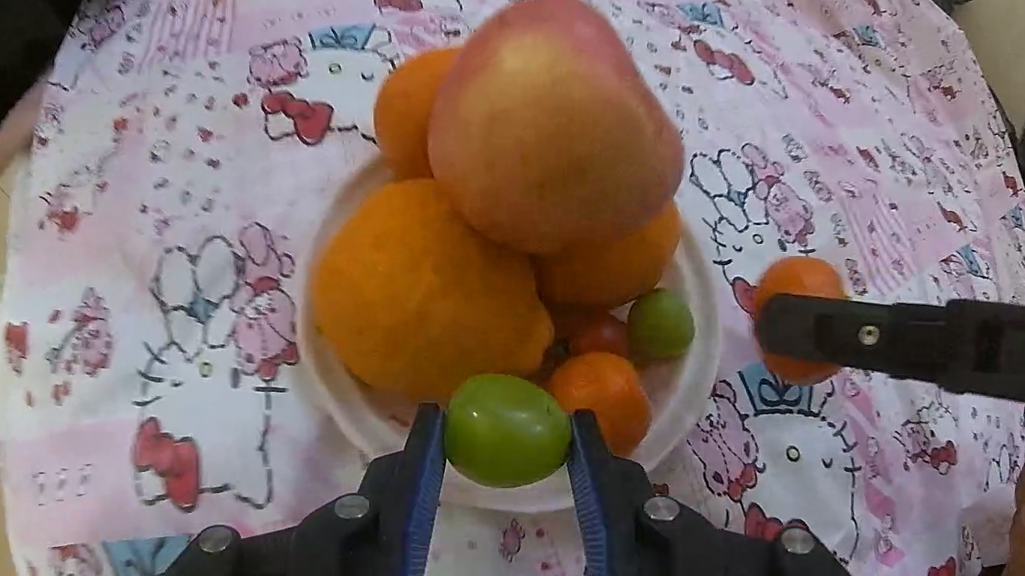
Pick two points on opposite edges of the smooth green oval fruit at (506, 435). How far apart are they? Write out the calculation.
True size ~ 2.8 cm
Endpoints: (501, 487), (513, 376)
Size in the image = sqrt((513 - 501)**2 + (487 - 376)**2) = 112 px
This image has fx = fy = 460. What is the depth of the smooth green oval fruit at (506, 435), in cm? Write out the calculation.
Distance from the camera = focal length * true size / size in the image = 460 * 2.8 / 112 = 11.5 cm
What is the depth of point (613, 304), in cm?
20.4
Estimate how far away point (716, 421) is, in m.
0.214
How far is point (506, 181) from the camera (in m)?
0.118
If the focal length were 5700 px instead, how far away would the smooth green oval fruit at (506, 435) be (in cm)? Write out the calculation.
Distance from the camera = focal length * true size / size in the image = 5700 * 2.8 / 112 = 142.5 cm
